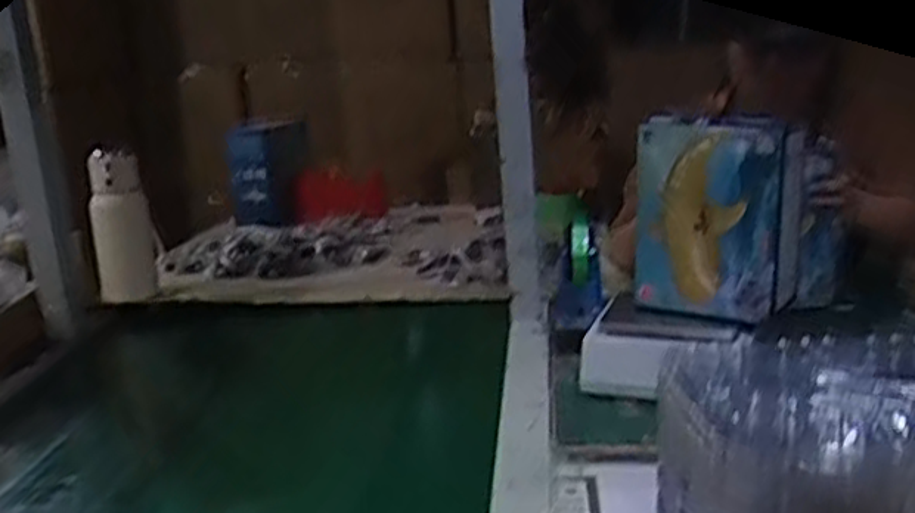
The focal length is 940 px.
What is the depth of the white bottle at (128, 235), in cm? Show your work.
Edge pixels: (113, 149), (135, 302)
Physical size ≈ 22.6 cm
Apparent size = √((135 - 113)² + (302 - 149)²) = 155 px
Distance from the camera = focal length × physical size / apparent size = 940 × 22.6 / 155 = 137.1 cm
